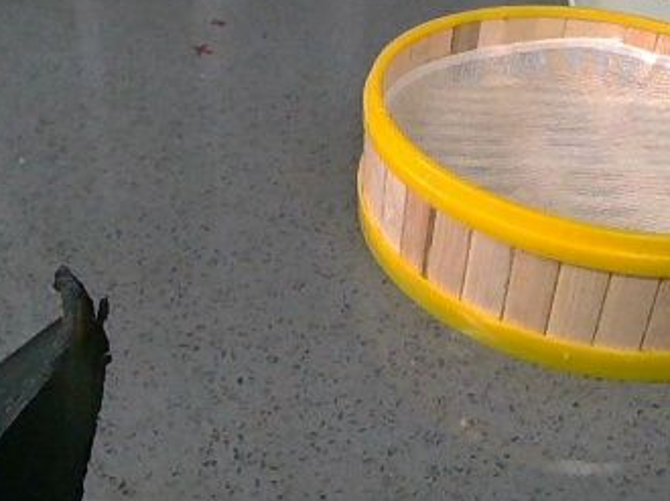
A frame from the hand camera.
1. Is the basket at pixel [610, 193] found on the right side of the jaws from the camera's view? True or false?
true
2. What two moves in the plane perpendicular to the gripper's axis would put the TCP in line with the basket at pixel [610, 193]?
10.4 centimeters to the right; 12.6 centimeters down
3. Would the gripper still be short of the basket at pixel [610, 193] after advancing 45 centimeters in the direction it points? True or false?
false
